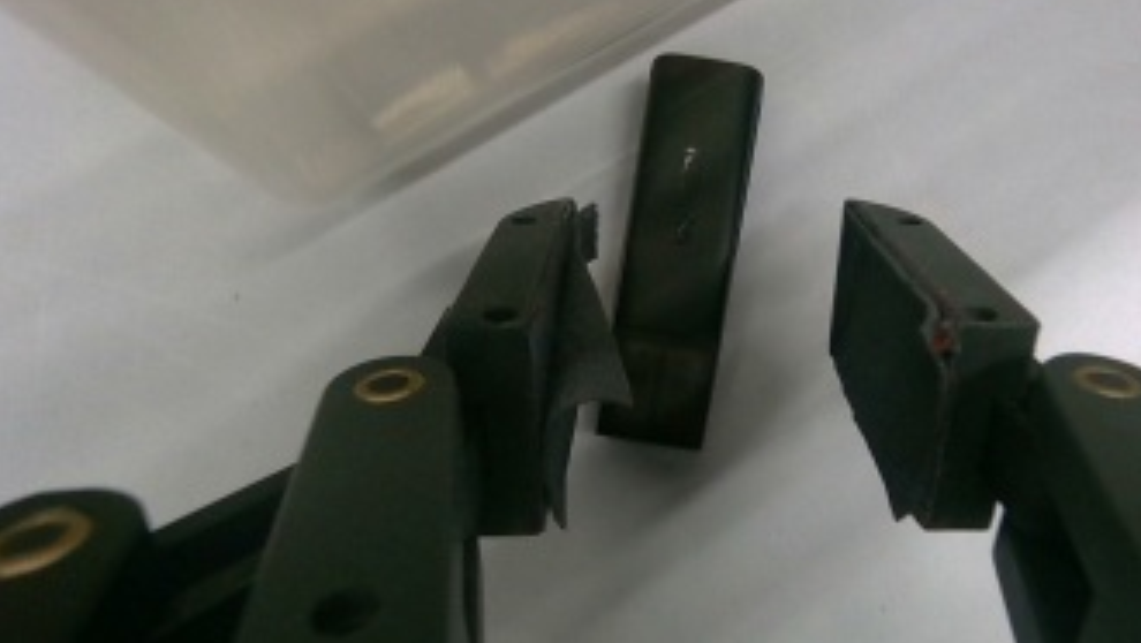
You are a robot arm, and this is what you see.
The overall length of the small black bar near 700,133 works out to 57 millimetres.
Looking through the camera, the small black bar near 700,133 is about 110 millimetres away.
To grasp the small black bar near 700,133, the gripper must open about 15 millimetres.
